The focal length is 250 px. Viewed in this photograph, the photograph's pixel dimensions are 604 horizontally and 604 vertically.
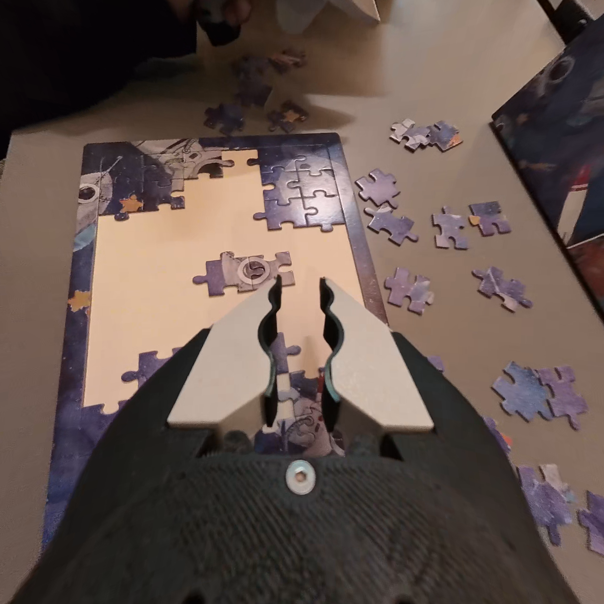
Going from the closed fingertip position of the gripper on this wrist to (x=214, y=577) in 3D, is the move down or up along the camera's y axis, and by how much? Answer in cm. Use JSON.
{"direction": "down", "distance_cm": 5.6}

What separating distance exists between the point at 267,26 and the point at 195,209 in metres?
0.24

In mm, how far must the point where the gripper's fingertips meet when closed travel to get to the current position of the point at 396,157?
168

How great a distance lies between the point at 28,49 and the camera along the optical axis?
18.5 cm

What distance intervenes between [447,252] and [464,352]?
81 millimetres

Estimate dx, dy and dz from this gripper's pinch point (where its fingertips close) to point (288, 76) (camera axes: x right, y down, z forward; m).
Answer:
(-0.014, -0.211, 0.100)

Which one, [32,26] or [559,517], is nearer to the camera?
[559,517]

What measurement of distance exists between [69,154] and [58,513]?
251 millimetres

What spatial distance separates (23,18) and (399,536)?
1.123 feet

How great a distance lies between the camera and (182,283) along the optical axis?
182 mm

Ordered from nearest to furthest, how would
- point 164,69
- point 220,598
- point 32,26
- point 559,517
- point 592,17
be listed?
point 220,598 → point 559,517 → point 32,26 → point 164,69 → point 592,17

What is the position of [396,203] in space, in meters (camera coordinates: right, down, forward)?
(0.081, -0.085, 0.218)

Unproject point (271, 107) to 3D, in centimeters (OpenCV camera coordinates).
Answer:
(-2.9, -18.3, 23.9)

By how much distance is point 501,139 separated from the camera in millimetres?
250

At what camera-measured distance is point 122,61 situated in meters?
0.21

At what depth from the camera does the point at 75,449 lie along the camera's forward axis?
14.7cm

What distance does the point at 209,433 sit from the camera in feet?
0.20

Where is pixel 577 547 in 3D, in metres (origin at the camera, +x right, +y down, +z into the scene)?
(0.166, 0.148, 0.152)

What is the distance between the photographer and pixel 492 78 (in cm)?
27.7

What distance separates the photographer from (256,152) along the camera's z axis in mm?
223

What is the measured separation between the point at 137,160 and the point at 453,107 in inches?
12.09

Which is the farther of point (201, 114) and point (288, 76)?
point (288, 76)

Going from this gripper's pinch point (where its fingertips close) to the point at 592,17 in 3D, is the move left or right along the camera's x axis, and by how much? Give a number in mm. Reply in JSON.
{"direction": "right", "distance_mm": 334}

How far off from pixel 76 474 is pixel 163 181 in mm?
205

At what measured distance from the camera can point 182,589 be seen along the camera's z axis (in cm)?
3.8

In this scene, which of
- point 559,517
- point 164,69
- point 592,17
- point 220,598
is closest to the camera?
point 220,598

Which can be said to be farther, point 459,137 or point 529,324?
point 459,137
